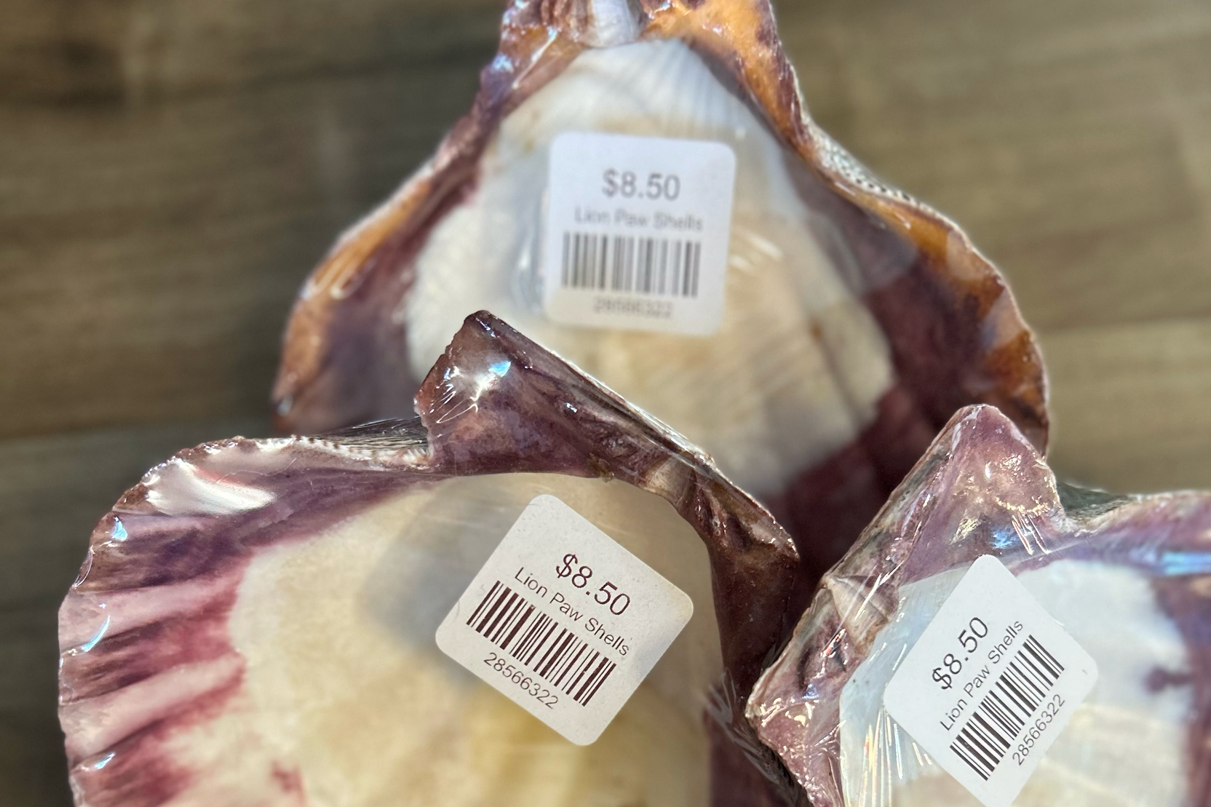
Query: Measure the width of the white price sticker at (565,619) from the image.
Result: Roughly 2.8 centimetres.
